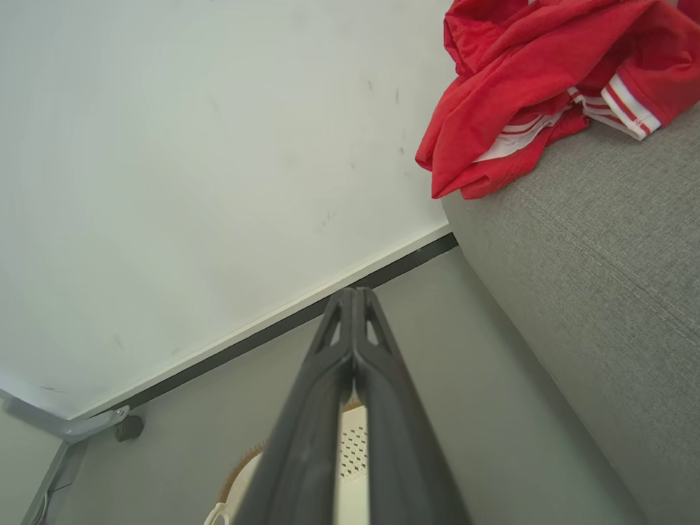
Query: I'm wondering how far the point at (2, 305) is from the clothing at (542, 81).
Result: 102.4 cm
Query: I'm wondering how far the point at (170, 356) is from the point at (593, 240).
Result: 91.0 cm
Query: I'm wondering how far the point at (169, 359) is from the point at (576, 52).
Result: 95.4 cm
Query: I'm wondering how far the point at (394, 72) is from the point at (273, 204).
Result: 30.4 cm
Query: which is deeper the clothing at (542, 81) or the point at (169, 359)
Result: the point at (169, 359)
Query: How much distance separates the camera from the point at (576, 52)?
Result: 23.9 cm
